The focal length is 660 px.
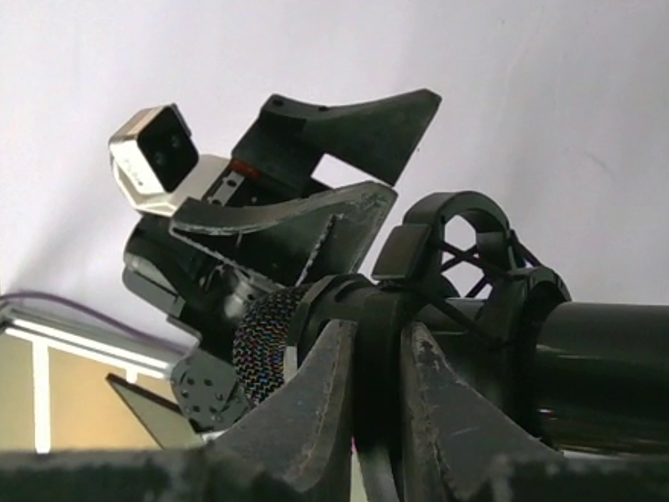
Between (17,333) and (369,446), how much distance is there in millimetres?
932

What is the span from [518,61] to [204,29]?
1.100 ft

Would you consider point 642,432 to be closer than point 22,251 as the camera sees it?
Yes

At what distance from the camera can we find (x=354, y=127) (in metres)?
0.414

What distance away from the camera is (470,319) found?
6.07 inches

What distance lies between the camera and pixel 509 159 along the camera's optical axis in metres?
0.701

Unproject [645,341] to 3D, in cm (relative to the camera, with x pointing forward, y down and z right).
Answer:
(14.2, 2.0, 7.0)

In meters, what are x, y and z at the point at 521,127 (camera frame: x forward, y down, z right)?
(0.683, -0.131, 0.199)

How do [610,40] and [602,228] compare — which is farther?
[602,228]

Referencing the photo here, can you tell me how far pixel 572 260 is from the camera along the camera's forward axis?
28.84 inches

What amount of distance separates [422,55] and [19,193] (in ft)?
1.798

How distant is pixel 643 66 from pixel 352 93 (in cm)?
29.8

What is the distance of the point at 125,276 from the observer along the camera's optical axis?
18.87 inches

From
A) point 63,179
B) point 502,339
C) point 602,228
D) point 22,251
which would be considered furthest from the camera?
point 22,251

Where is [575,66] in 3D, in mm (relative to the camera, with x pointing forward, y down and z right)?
(644, -186, 243)

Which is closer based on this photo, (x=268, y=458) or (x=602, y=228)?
(x=268, y=458)

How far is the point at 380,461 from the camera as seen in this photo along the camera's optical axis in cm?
12.3

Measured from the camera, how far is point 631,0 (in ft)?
1.986

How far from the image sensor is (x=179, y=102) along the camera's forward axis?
76.2cm

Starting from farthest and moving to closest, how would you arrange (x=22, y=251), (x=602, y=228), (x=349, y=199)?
(x=22, y=251), (x=602, y=228), (x=349, y=199)

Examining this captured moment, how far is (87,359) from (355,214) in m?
0.713

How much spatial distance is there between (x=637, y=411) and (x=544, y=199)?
0.602 m

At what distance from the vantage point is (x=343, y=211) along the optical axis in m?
0.331
